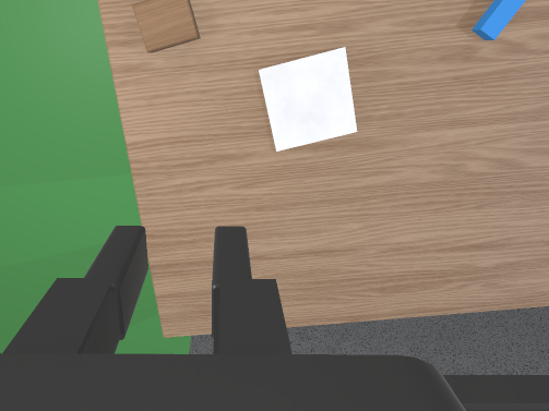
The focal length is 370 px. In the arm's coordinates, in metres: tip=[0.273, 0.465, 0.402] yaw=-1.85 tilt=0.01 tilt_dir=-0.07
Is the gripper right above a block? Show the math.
Block: pixel (166, 21)
Going straight down, the gripper lands at: (213, 108)
Gap right in the picture ≈ -0.043 m
Gap up in the picture ≈ 0.084 m
Picture right, in the arm's axes = (cos(yaw), sin(yaw)) = (cos(-1.85), sin(-1.85)) = (-0.276, -0.961)
Picture up, in the arm's axes = (-sin(yaw), cos(yaw)) = (0.961, -0.276)
Move = gap right * picture right + gap up * picture up = -0.043 * (-0.276, -0.961) + 0.084 * (0.961, -0.276) = (0.093, 0.018) m
New position = tip + move = (0.273, 0.465) + (0.093, 0.018) = (0.366, 0.483) m
Distance to move = sqrt(0.093^2 + 0.018^2) = 0.095 m
Lined up (within 0.02 m)? 0.095 >= 0.02, so no
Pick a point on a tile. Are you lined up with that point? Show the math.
Tile: pixel (309, 99)
Going straight down, the gripper lands at: (213, 108)
Gap right in the picture ≈ 0.103 m
Gap up in the picture ≈ 0.011 m
Picture right, in the arm's axes = (cos(yaw), sin(yaw)) = (cos(-1.85), sin(-1.85)) = (-0.276, -0.961)
Picture up, in the arm's axes = (-sin(yaw), cos(yaw)) = (0.961, -0.276)
Move = gap right * picture right + gap up * picture up = 0.103 * (-0.276, -0.961) + 0.011 * (0.961, -0.276) = (-0.018, -0.102) m
New position = tip + move = (0.273, 0.465) + (-0.018, -0.102) = (0.255, 0.363) m
Distance to move = sqrt((-0.018)^2 + (-0.102)^2) = 0.104 m
Lined up (within 0.02 m)? 0.104 >= 0.02, so no
